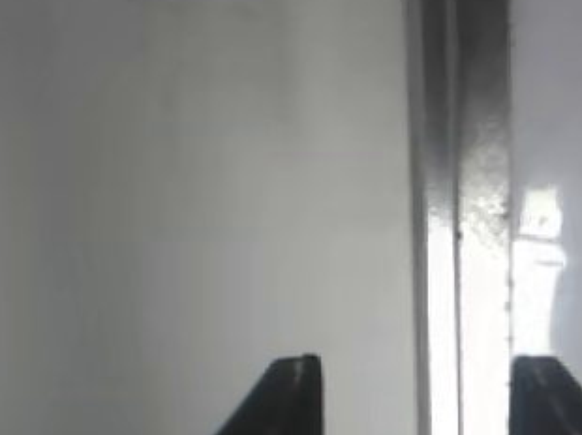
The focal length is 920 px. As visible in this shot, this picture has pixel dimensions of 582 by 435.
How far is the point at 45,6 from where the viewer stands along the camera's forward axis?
180 millimetres

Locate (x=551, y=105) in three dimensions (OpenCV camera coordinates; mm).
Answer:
(50, -21, 172)

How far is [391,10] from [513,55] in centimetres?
2.5

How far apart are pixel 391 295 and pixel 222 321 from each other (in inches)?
1.40

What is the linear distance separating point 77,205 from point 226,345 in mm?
42

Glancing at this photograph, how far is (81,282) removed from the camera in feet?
0.643

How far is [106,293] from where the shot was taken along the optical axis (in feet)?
0.644

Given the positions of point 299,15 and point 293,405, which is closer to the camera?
point 293,405

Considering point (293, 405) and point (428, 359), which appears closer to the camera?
point (293, 405)

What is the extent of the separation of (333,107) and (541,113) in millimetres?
40

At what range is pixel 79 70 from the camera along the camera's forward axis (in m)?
0.183

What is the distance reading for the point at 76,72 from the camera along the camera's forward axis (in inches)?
7.21

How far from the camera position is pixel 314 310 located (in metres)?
0.193

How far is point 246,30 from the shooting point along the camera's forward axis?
17.7 centimetres

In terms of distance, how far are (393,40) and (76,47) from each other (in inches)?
2.40

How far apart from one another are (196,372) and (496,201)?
7.3 cm

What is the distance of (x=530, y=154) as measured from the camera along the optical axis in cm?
17.5

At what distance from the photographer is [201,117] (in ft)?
0.601

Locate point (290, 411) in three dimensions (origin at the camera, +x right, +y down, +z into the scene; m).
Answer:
(0.000, 0.021, 0.103)

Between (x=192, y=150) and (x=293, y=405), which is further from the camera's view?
(x=192, y=150)

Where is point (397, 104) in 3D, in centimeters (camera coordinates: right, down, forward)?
(2.1, -2.2, 17.8)
